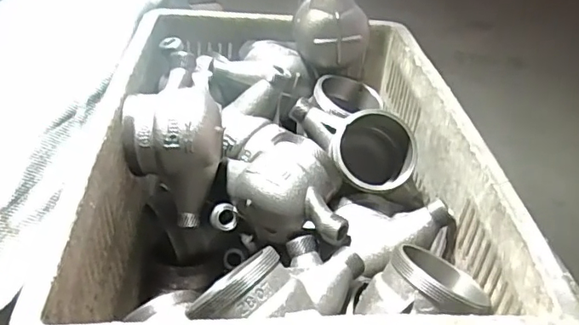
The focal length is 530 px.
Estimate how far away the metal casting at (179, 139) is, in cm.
50.0
